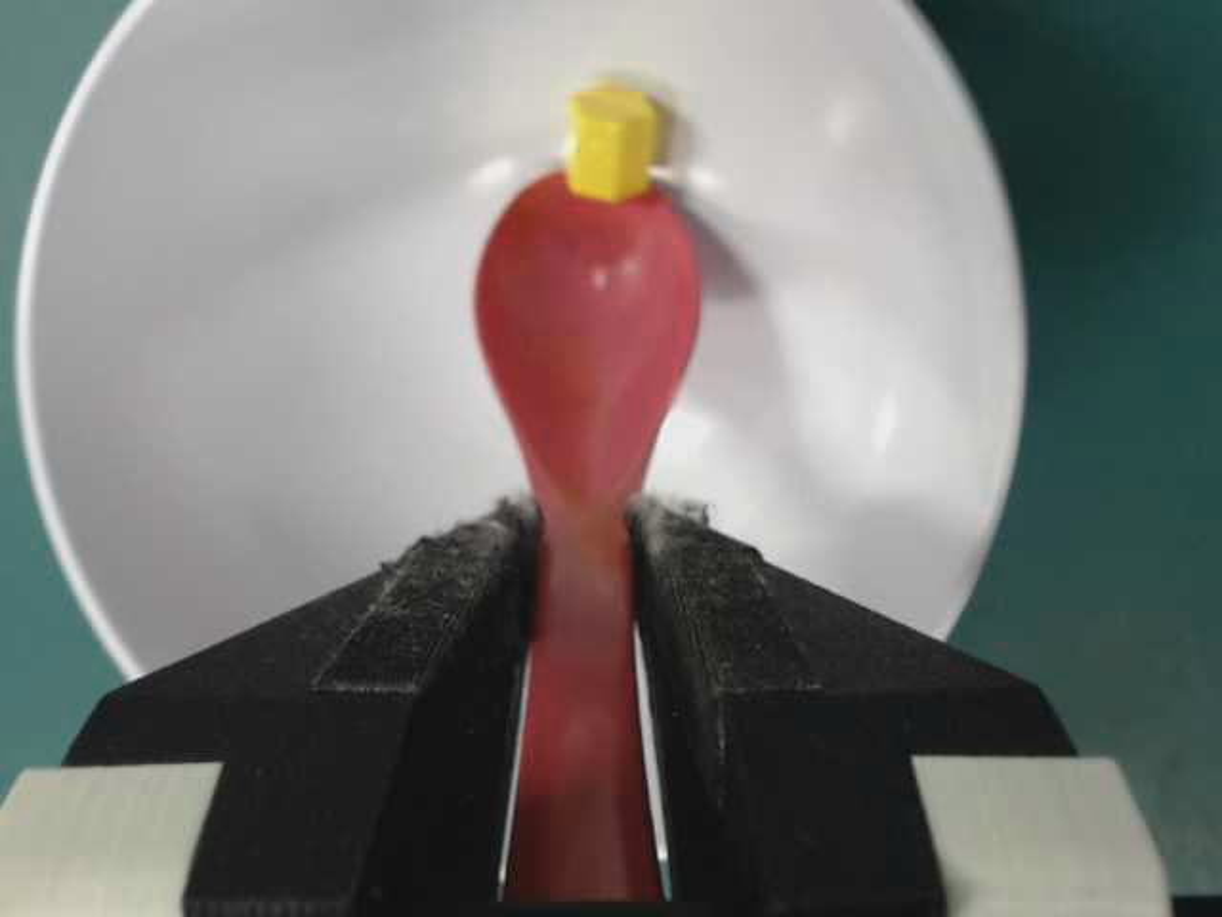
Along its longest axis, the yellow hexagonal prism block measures 2cm.
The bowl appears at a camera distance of 22cm.
